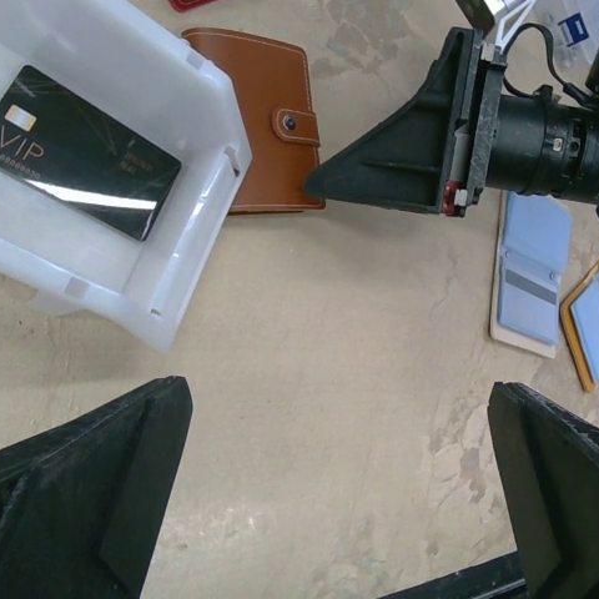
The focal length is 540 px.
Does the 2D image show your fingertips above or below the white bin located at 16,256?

below

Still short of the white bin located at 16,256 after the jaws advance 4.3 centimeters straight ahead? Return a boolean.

true

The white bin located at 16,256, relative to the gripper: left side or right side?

left

